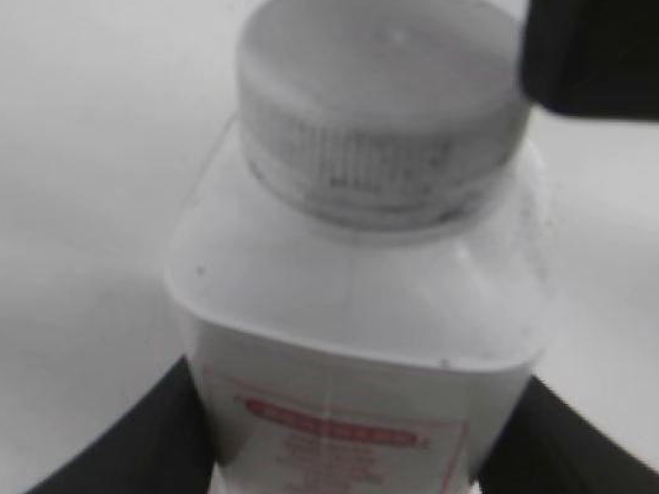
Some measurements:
Please identify which of the spot at (618, 185) and the spot at (64, 206) is nearest the camera.
Answer:
the spot at (64, 206)
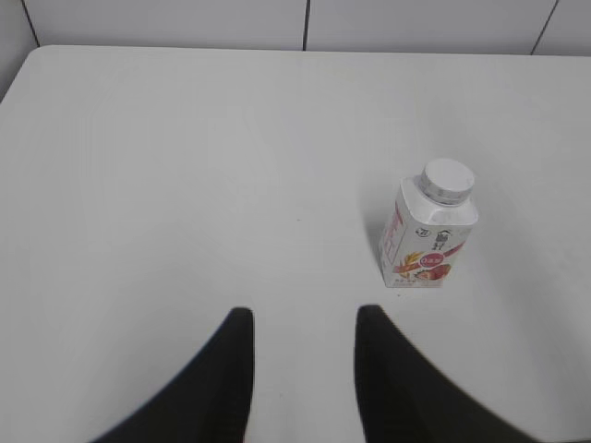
Please identify which of the bottle seen at (427, 236) and the spot at (401, 349) is nearest the camera.
Answer:
the spot at (401, 349)
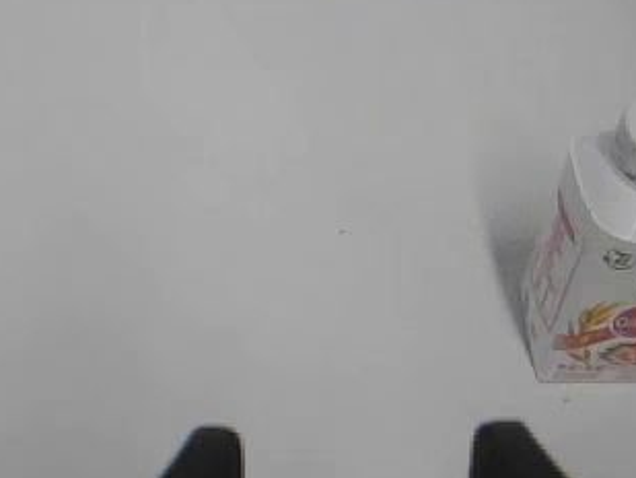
Please identify which of the spot at (597, 384) and the spot at (554, 165) is nearest the camera.
Answer:
the spot at (597, 384)
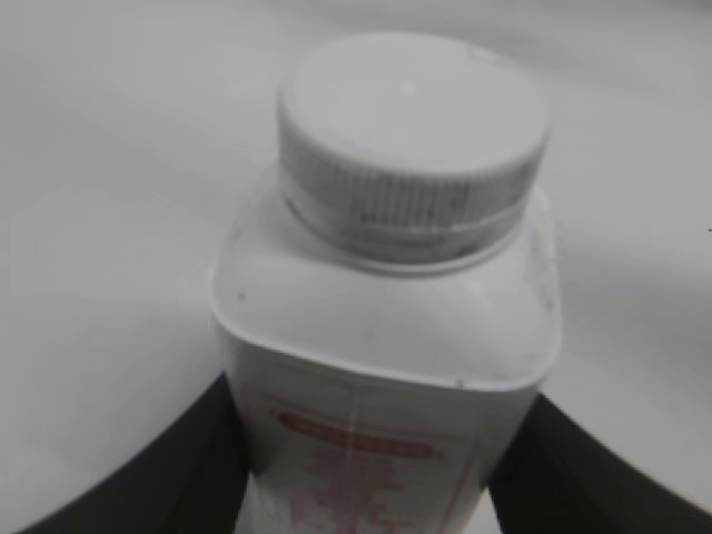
Please identify which of the spot at (43, 313) and the spot at (249, 121) is nearest the camera.
Answer:
the spot at (43, 313)
